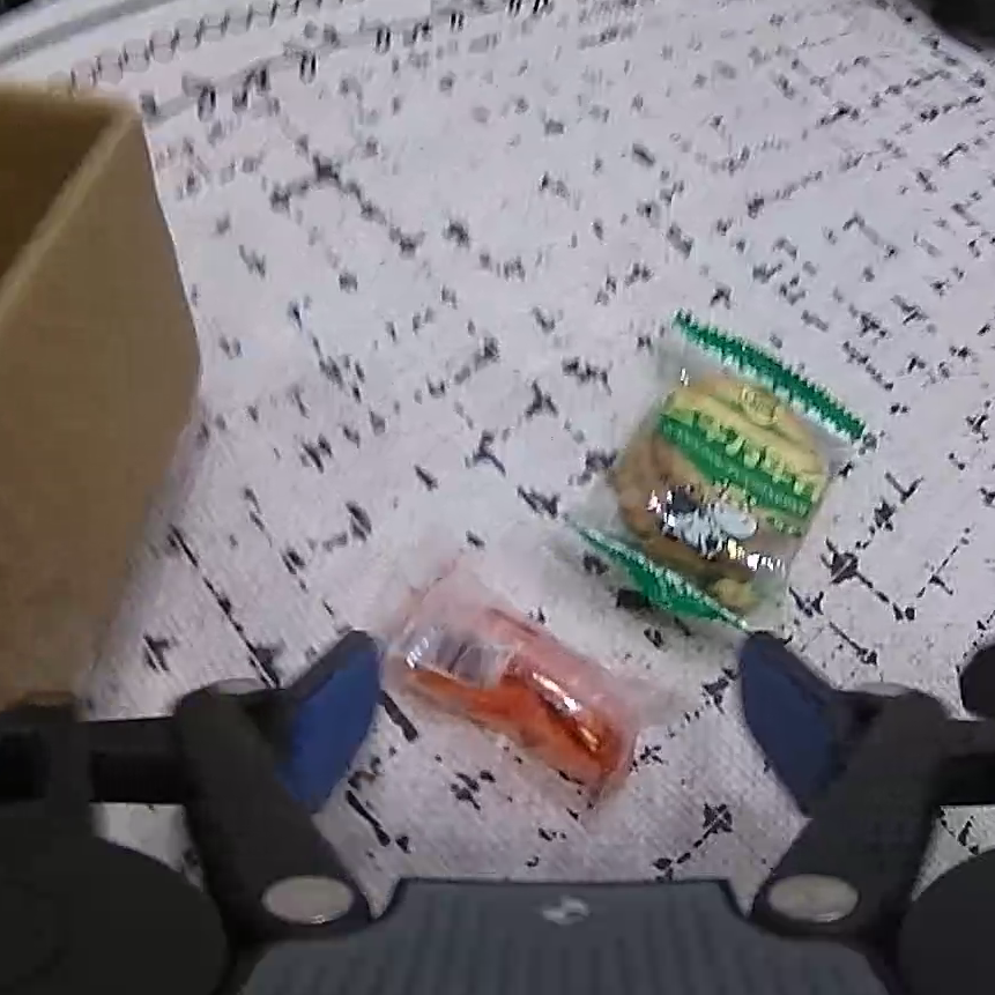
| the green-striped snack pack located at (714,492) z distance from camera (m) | 0.20 |
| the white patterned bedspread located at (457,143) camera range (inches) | 11 |
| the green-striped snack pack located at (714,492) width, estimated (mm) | 49 |
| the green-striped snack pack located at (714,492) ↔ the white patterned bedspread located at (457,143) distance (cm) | 15 |
